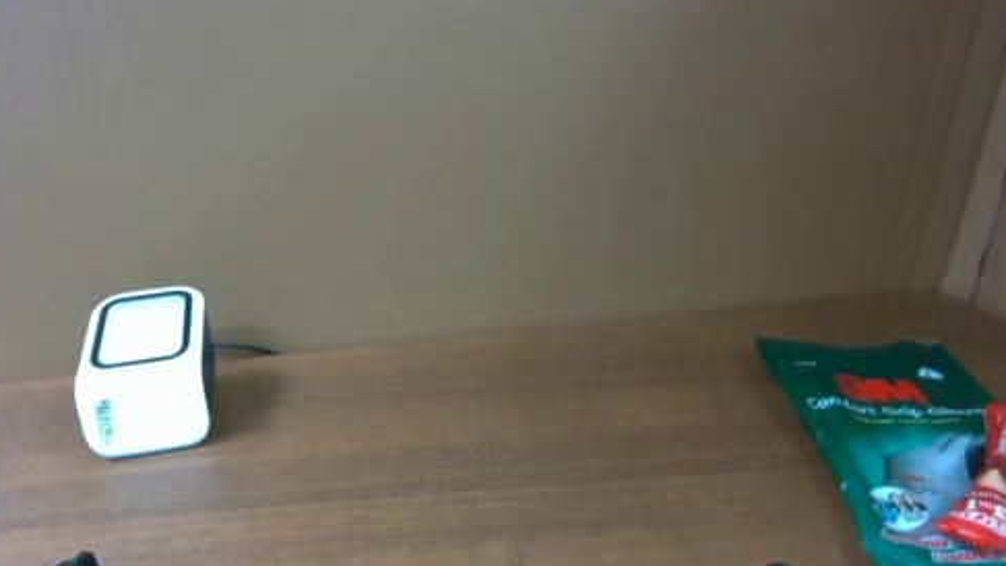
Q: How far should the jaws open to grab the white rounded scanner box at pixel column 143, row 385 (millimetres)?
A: That'd be about 96 mm.
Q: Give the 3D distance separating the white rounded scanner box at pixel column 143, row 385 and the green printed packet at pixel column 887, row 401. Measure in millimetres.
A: Approximately 521 mm.
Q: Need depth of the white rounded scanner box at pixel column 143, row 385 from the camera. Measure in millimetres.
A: It's 477 mm away.
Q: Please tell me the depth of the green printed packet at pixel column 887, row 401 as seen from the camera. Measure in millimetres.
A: Close to 460 mm.
